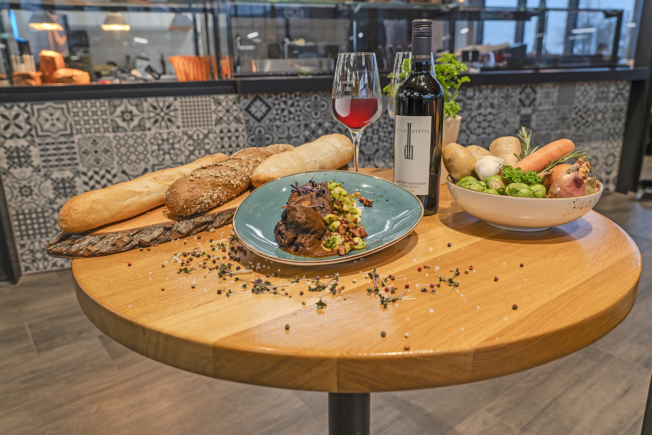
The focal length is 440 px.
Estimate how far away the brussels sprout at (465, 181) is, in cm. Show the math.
Edges: (456, 184), (477, 180)
True span ≈ 4.9 cm
Apparent span = sqrt((477 - 456)^2 + (184 - 180)^2) = 21 px
Distance = focal length * true span / apparent span = 440 * 4.9 / 21 = 102.7 cm
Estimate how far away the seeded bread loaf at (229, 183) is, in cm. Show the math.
Edges: (166, 205), (294, 146)
True span ≈ 39.3 cm
Apparent span = sqrt((294 - 166)^2 + (205 - 146)^2) = 141 px
Distance = focal length * true span / apparent span = 440 * 39.3 / 141 = 122.6 cm
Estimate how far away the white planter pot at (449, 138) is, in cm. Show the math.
Edges: (452, 118), (442, 183)
True span ≈ 21.4 cm
Apparent span = sqrt((452 - 442)^2 + (183 - 118)^2) = 66 px
Distance = focal length * true span / apparent span = 440 * 21.4 / 66 = 142.7 cm
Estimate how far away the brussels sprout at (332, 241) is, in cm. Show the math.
Edges: (325, 247), (341, 235)
True span ≈ 3.9 cm
Apparent span = sqrt((341 - 325)^2 + (247 - 235)^2) = 20 px
Distance = focal length * true span / apparent span = 440 * 3.9 / 20 = 85.8 cm
